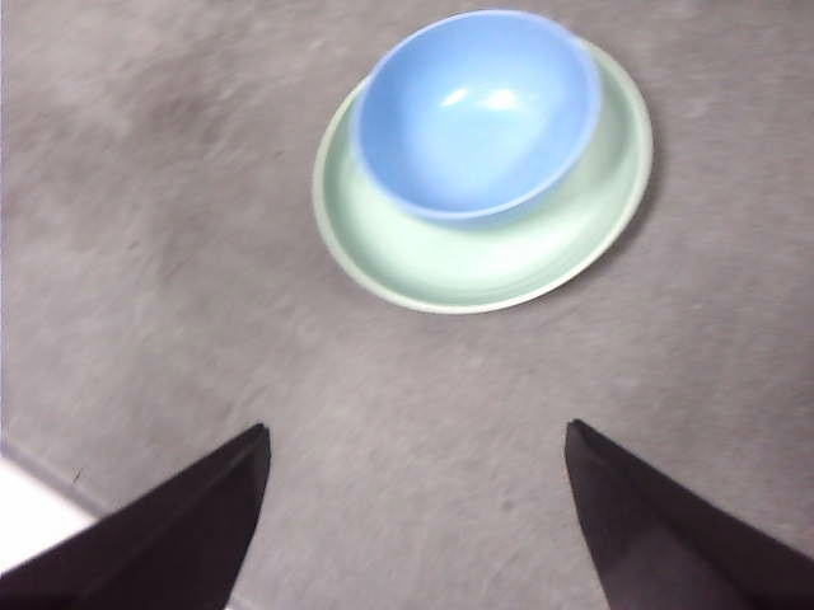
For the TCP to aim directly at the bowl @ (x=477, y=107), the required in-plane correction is 0.041 meters right and 0.055 meters up.
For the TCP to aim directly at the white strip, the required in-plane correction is 0.243 meters left and 0.183 meters down.
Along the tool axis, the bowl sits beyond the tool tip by 0.308 meters.
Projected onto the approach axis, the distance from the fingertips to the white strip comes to 0.178 meters.
